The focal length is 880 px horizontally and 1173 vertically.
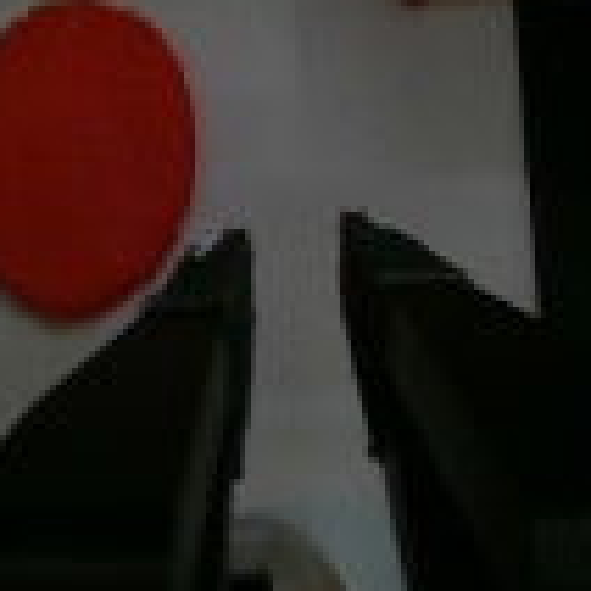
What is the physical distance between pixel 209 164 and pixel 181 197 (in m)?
0.01

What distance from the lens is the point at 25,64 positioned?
235mm

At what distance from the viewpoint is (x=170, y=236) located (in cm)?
23.4

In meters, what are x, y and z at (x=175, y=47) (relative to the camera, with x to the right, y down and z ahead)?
(-0.035, -0.054, 0.250)

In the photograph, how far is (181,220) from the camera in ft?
0.78

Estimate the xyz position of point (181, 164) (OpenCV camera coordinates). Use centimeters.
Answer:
(-3.1, -2.7, 23.5)

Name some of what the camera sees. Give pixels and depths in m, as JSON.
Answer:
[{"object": "dough", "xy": [80, 158], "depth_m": 0.233}]

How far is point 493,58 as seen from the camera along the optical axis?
25.3 centimetres

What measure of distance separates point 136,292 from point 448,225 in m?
0.09

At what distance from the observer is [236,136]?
0.809 feet

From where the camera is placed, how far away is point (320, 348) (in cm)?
24.0

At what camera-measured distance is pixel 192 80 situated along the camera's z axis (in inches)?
9.78

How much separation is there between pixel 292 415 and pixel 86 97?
0.09 m

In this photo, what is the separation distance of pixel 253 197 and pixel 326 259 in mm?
24

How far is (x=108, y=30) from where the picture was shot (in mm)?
238
